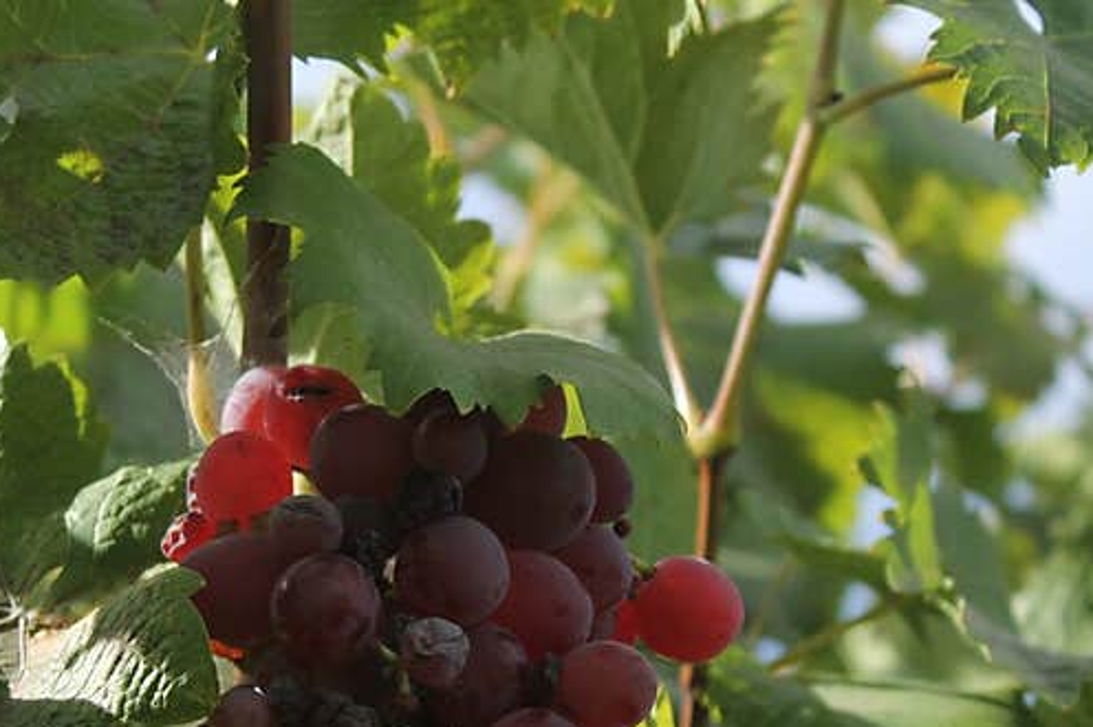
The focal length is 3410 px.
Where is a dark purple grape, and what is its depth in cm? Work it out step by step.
Location: (534, 492)
Edge pixels: (472, 483), (591, 498)
Size in the image = √((591 − 472)² + (498 − 483)²) = 120 px
True size ≈ 1.9 cm
Distance = focal length × true size ÷ size in the image = 3410 × 1.9 ÷ 120 = 54.0 cm
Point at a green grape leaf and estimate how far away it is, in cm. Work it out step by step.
Location: (419, 305)
Edge pixels: (243, 190), (671, 428)
Size in the image = √((671 − 243)² + (428 − 190)²) = 490 px
True size ≈ 7.6 cm
Distance = focal length × true size ÷ size in the image = 3410 × 7.6 ÷ 490 = 52.9 cm
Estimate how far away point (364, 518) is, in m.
0.533
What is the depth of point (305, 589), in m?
0.512
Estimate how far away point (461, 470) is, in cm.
53.1
